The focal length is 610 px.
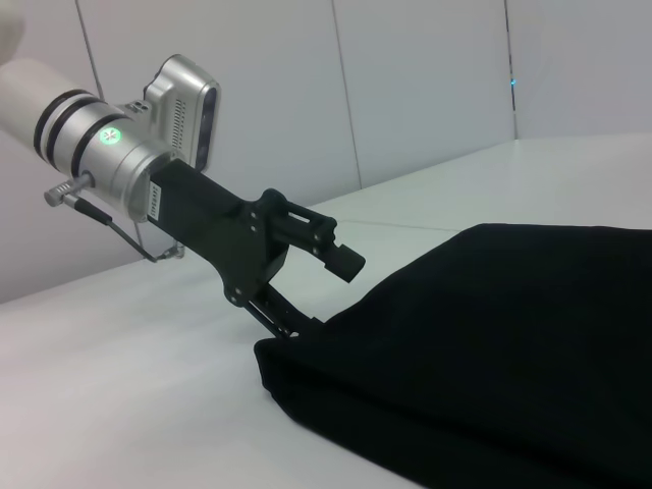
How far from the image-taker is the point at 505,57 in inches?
47.43

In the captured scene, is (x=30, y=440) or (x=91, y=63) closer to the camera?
(x=30, y=440)

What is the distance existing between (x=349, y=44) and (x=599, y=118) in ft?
1.54

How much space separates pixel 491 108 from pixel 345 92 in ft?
1.13

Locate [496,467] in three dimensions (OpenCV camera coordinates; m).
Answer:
(0.072, 0.097, 0.273)

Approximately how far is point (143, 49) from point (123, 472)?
2.126 feet

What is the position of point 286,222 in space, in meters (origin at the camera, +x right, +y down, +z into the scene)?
(-0.029, -0.015, 0.391)

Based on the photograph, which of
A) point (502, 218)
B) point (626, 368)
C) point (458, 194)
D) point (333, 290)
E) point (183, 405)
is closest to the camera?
point (626, 368)

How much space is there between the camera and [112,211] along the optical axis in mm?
832

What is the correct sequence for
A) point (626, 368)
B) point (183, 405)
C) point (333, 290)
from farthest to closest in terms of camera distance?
point (333, 290) → point (183, 405) → point (626, 368)

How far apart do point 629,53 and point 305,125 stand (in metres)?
0.55

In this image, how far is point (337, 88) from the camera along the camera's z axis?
3.317 ft

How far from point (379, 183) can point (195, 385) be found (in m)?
0.74

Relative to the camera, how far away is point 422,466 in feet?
0.92

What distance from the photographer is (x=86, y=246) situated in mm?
822

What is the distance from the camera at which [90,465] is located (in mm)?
338

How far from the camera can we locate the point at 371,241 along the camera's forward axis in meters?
0.69

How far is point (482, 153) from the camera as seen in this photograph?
1169 mm

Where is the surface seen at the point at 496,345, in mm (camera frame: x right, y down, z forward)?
(100, 61, 376)

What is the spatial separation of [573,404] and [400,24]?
885 mm

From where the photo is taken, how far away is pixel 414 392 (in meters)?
0.34

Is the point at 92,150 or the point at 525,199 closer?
the point at 92,150

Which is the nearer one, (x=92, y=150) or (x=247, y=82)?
(x=92, y=150)
